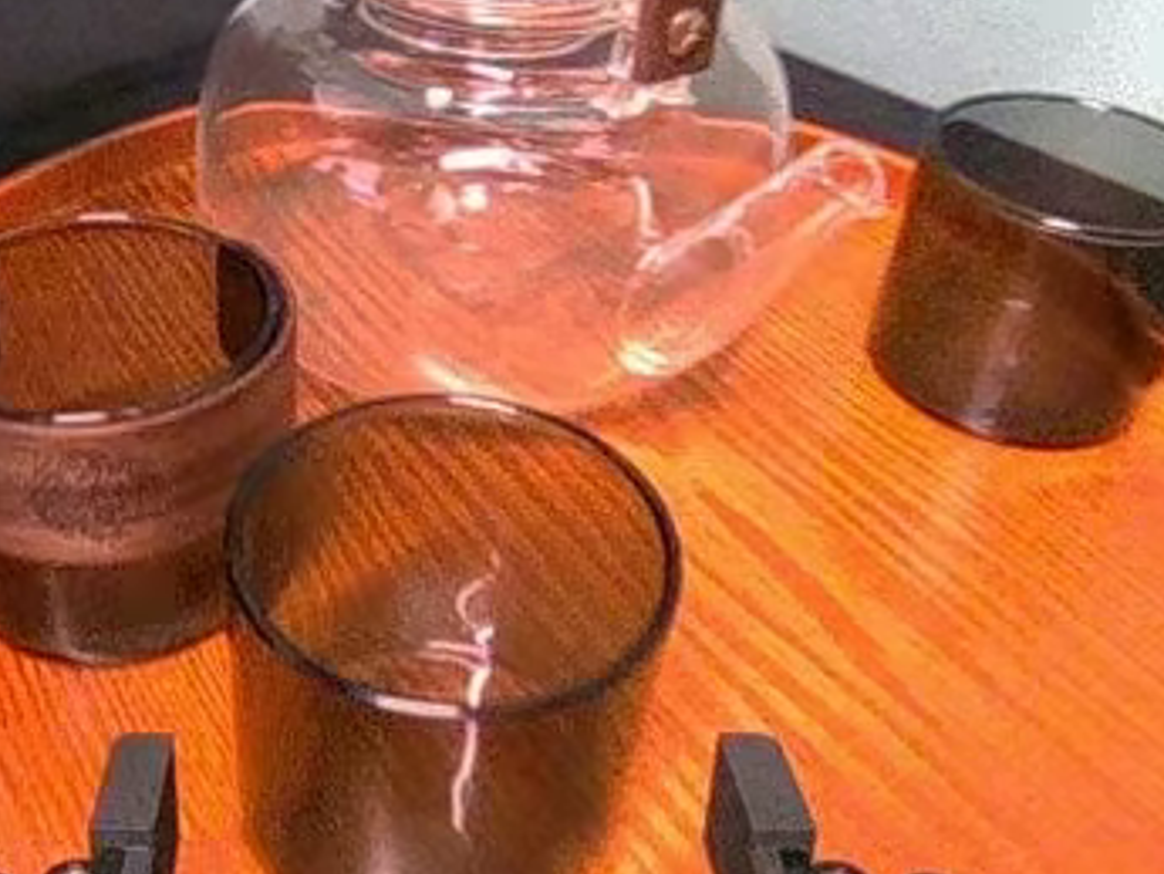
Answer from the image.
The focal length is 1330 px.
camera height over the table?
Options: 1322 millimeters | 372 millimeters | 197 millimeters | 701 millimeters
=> 197 millimeters
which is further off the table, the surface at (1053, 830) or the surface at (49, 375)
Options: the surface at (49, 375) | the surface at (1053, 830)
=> the surface at (49, 375)
